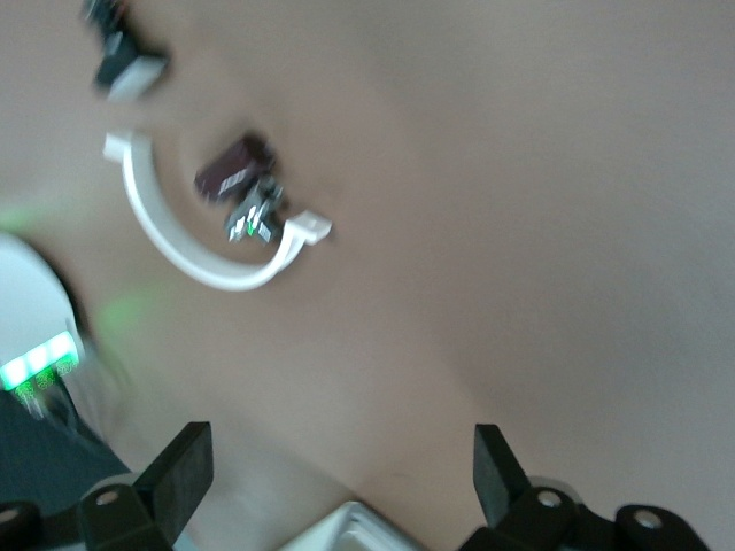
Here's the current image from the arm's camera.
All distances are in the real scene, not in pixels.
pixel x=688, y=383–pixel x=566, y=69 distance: 211 millimeters.
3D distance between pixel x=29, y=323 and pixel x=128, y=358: 108 millimeters.
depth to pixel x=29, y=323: 485 millimeters.
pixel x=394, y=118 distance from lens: 276 millimeters.
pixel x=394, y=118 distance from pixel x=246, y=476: 491 millimeters.
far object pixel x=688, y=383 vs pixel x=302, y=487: Pixel x=302, y=487.
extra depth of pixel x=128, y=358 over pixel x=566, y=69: 313 millimeters.
